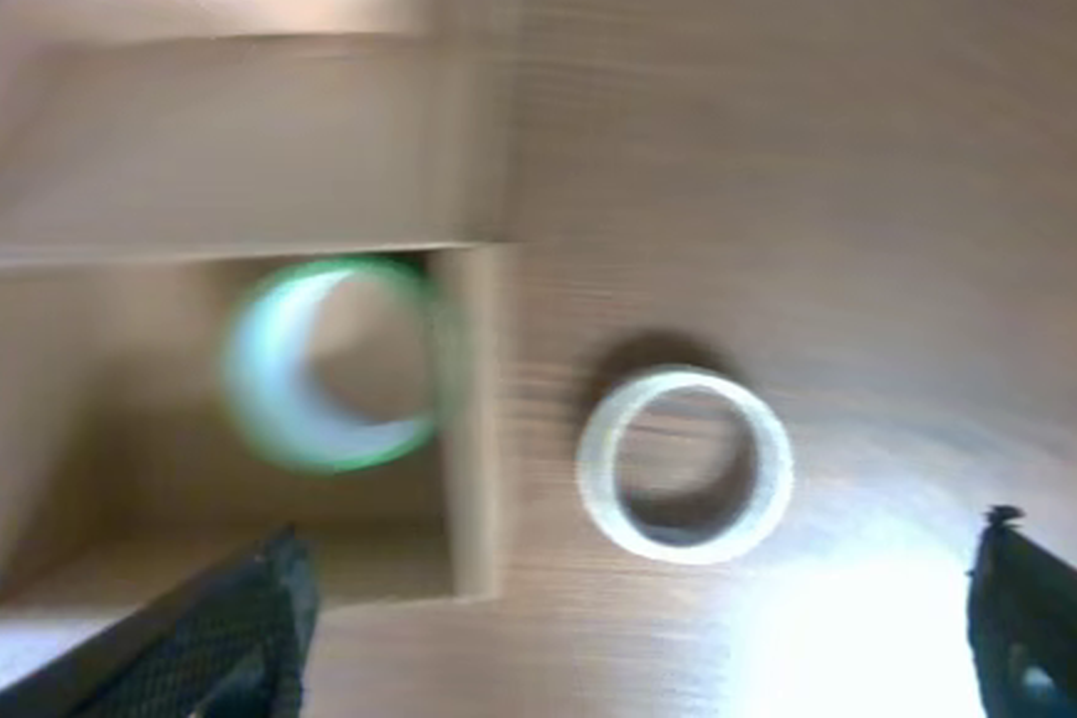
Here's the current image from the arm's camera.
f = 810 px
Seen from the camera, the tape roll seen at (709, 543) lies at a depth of 397 millimetres.
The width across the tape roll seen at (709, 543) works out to 107 millimetres.
